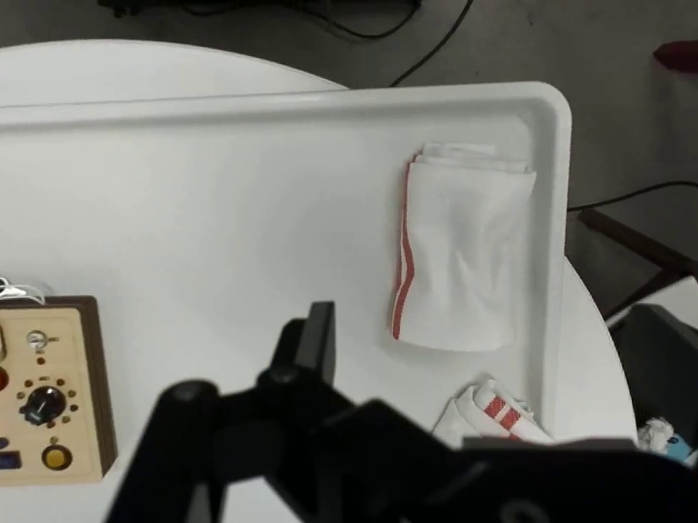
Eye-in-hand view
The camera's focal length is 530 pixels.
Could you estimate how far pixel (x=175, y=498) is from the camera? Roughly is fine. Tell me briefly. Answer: I'd say 81 mm.
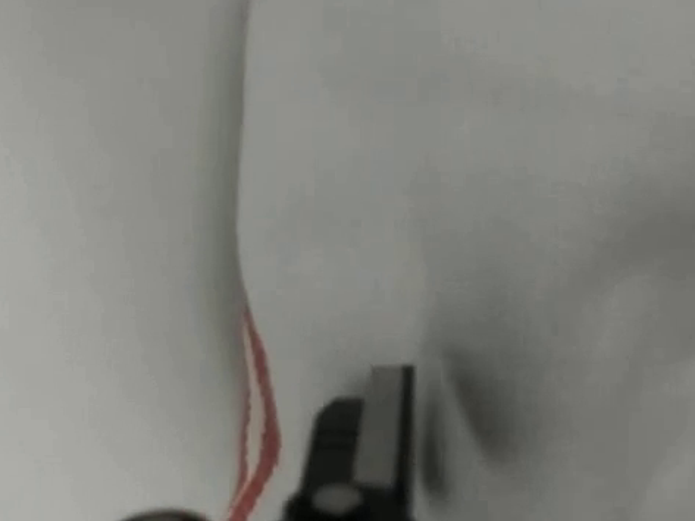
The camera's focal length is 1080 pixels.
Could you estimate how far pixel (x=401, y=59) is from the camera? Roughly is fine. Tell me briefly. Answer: I'd say 160 mm.
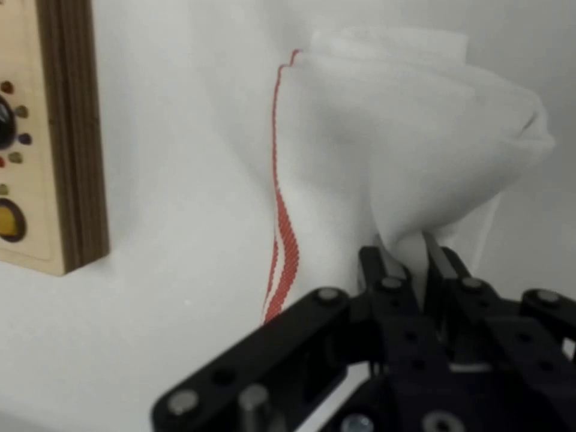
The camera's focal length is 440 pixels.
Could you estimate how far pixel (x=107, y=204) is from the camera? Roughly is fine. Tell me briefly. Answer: I'd say 248 mm.
